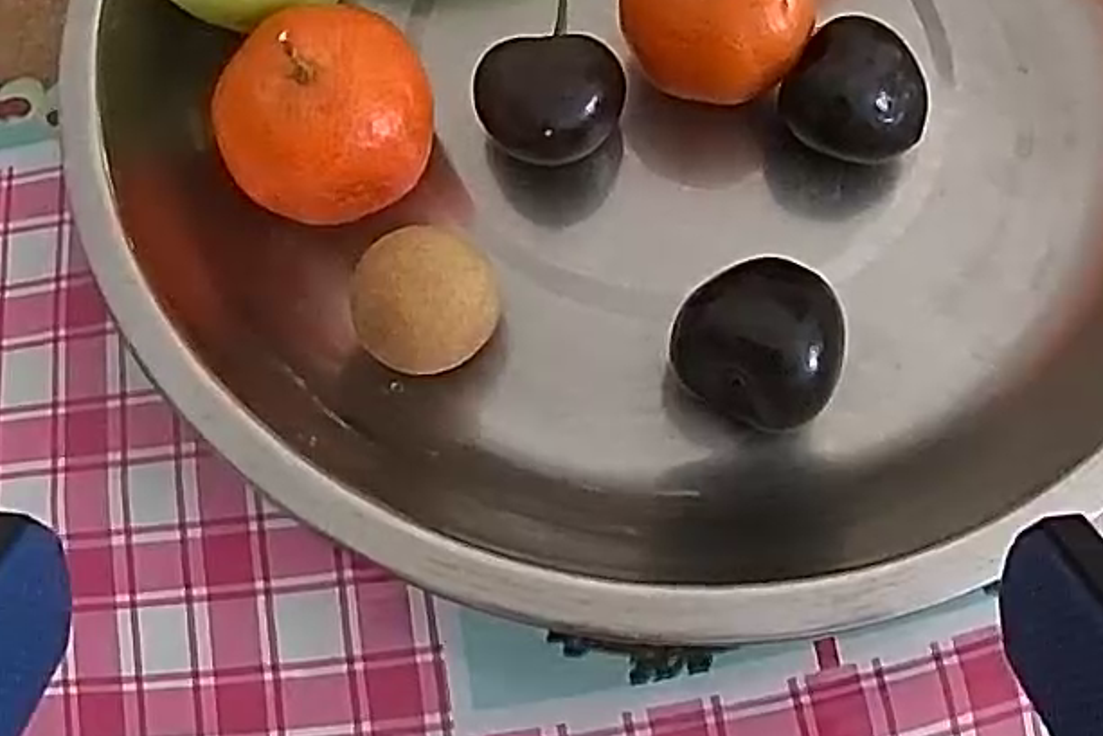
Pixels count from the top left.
Q1. Imagine looking back at the camera from the far side of the scene. Would the dark cherry located at (758,339) be on your left or right compared to the small tan fruit located at (427,306)?
A1. left

Q2. On the horizontal interval spanning the centers of the small tan fruit located at (427,306) and the dark cherry located at (758,339), which end, left or right, is the dark cherry located at (758,339) at?
A2. right

